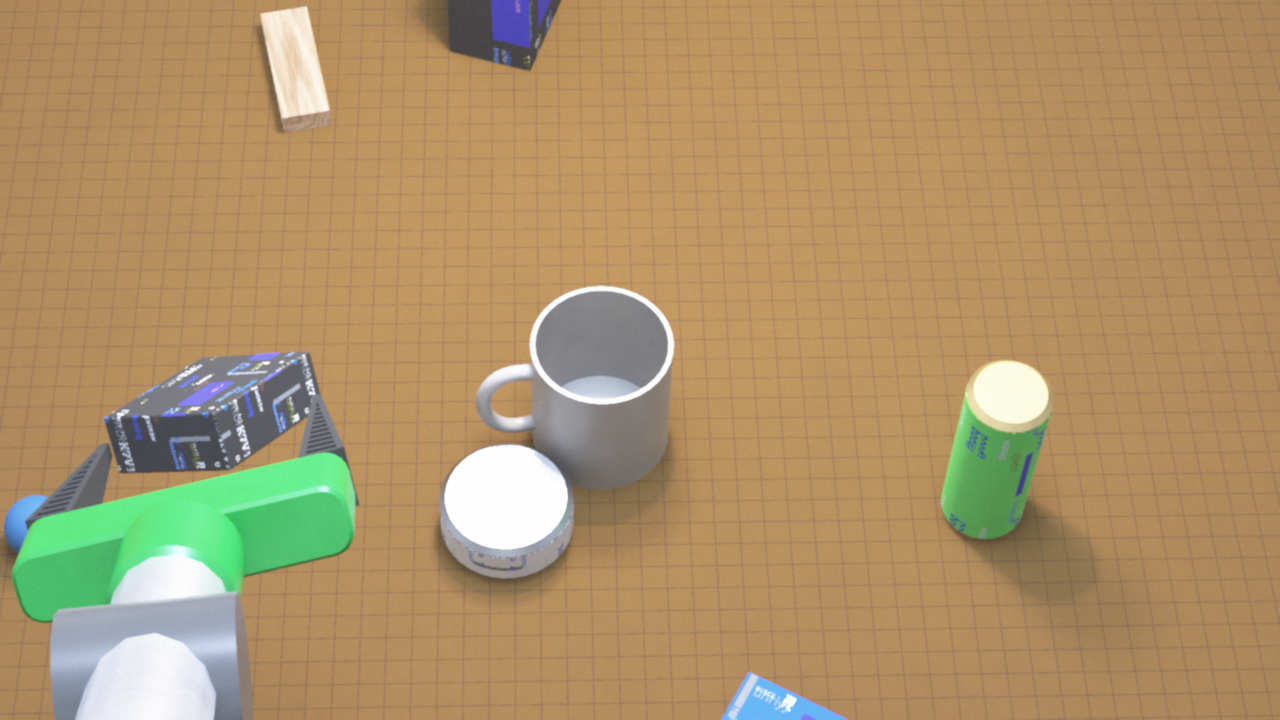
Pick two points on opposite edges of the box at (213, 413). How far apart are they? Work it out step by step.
Real size ≈ 9.8 cm
Edge pixels: (104, 420), (309, 408)
Size in the image = √((309 - 104)² + (420 - 408)²) = 205 px
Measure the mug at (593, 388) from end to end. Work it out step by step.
Real size ≈ 11.9 cm
Edge pixels: (548, 455), (651, 304)
Size in the image = √((651 - 548)² + (455 - 304)²) = 183 px
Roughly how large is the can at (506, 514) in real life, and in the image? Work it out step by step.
Real size ≈ 8.8 cm
Edge pixels: (506, 443), (506, 578)
Size in the image = 578 - 443 = 135 px
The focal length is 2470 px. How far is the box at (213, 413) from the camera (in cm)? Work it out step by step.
Depth = focal length · real size / size in the image = 2470 · 9.8 / 205 = 118.1 cm
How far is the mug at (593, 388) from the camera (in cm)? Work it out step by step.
Depth = focal length · real size / size in the image = 2470 · 11.9 / 183 = 160.6 cm
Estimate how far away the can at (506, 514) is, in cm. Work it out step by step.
Depth = focal length · real size / size in the image = 2470 · 8.8 / 135 = 161.0 cm
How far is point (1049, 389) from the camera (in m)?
1.502
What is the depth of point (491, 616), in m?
1.553
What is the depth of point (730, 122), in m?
1.791
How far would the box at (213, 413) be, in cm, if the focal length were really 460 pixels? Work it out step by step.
Depth = focal length · real size / size in the image = 460 · 9.8 / 205 = 22.0 cm
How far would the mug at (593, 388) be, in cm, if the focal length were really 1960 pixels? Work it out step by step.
Depth = focal length · real size / size in the image = 1960 · 11.9 / 183 = 127.5 cm
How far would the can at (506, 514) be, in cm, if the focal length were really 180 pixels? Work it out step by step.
Depth = focal length · real size / size in the image = 180 · 8.8 / 135 = 11.7 cm
